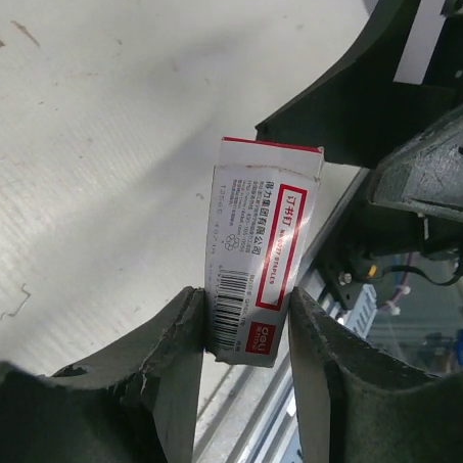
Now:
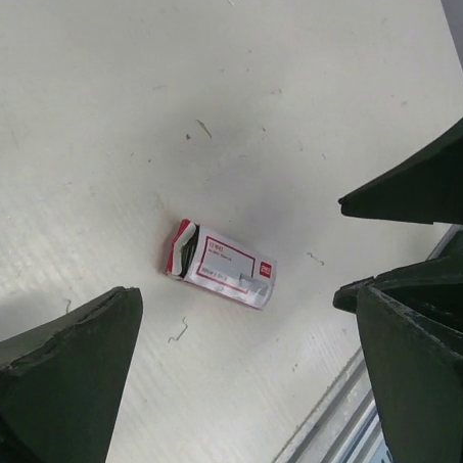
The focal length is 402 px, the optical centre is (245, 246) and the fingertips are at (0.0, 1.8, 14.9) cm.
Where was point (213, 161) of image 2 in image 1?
[46, 79]
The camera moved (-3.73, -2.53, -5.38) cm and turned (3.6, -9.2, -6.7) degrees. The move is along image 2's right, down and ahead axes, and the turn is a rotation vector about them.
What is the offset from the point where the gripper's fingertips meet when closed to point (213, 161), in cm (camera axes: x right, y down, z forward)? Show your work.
In image 1: (46, 79)
Lens distortion: small
Without the rotation = (46, 79) rotated by (-3.6, 9.2, 6.7) degrees = (142, 100)
Shift in x = 142 - 213 = -71 px
Pixels from centre = 142 - 245 = -103 px
Depth = (focal length * move right - pixels from centre * move ahead) / shift = (402 * (-3.73) - (-103) * (-5.38)) / (-71) = (-1499.46 - 554.14) / (-71) = -2053.6 / (-71) = 28.9 cm
Right of the camera = (x - centre x) * depth / focal length = (213 - 245) * 28.9 / 402 = -2.3 cm
Down from the camera = (y - centre y) * depth / focal length = (161 - 246) * 28.9 / 402 = -6.1 cm
Offset = (right, down, depth) - fingertips = (-2.3, -6.1, 28.9) - (0.0, 1.8, 14.9) = (-2.3, -7.9, 14.0) cm
Between the fingers? no
